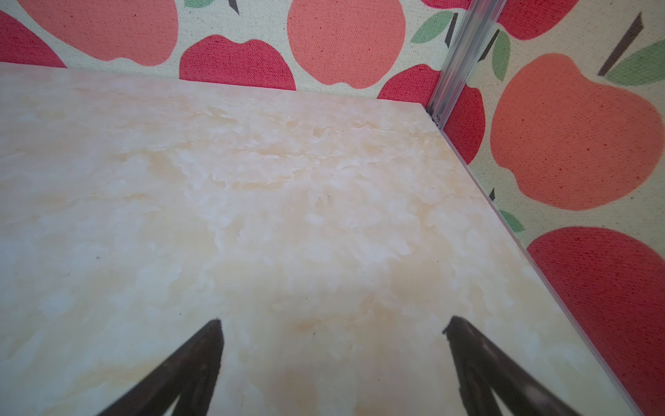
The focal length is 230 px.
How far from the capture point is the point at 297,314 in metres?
0.162

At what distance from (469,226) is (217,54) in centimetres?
42.2

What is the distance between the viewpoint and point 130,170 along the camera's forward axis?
8.68 inches

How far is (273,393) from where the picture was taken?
133 millimetres

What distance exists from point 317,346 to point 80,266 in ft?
0.562

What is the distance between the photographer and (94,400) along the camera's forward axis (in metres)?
0.121

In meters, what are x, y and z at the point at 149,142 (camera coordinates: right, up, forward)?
(-0.200, 0.055, 0.249)

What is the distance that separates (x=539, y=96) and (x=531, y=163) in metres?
0.076

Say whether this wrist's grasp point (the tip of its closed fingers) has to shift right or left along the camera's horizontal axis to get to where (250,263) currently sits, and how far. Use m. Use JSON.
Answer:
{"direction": "left", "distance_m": 0.066}

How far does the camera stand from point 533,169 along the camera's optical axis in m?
0.290

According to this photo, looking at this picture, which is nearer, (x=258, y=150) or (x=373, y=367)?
(x=373, y=367)

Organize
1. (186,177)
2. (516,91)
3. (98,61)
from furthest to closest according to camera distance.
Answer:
(98,61) > (516,91) > (186,177)

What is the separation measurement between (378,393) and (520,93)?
0.366 m

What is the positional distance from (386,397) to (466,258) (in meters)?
0.132

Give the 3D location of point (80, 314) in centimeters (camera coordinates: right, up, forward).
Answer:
(-15.8, -6.8, 14.3)

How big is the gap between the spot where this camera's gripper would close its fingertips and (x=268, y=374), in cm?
7.6

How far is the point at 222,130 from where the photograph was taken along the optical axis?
0.281 meters

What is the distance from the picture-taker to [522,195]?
303mm

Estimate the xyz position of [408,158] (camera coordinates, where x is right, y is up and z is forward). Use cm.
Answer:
(9.4, 4.7, 30.2)

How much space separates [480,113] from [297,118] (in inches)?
11.46

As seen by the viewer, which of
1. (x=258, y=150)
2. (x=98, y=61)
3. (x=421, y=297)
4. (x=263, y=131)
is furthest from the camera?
(x=98, y=61)

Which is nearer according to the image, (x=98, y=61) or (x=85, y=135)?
(x=85, y=135)

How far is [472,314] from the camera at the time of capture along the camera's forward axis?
181mm

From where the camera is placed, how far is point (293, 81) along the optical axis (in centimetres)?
40.4

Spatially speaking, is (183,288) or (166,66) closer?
(183,288)

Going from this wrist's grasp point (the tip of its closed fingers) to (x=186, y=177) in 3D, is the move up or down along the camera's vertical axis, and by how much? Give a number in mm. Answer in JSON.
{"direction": "up", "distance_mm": 69}

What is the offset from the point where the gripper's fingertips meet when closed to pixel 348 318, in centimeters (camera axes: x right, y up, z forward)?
(1.0, -3.0, 7.2)
